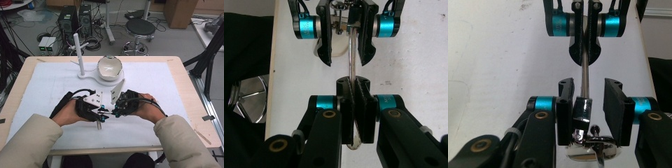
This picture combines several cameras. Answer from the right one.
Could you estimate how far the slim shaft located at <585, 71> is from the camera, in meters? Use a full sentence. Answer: The slim shaft located at <585, 71> sits 0.11m from the camera.
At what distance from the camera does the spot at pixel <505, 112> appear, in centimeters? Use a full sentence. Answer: Seen from the camera, the spot at pixel <505, 112> lies at a depth of 22cm.
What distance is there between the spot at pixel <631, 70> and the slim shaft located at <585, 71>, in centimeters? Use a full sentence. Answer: The straight-line distance between the spot at pixel <631, 70> and the slim shaft located at <585, 71> is 14cm.
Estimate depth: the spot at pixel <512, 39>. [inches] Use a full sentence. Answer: From where the picture was taken, the spot at pixel <512, 39> is about 11in away.
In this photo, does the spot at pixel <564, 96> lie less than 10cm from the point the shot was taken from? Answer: yes
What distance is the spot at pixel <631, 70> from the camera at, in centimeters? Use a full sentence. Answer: The spot at pixel <631, 70> lies at roughly 22cm from the camera.
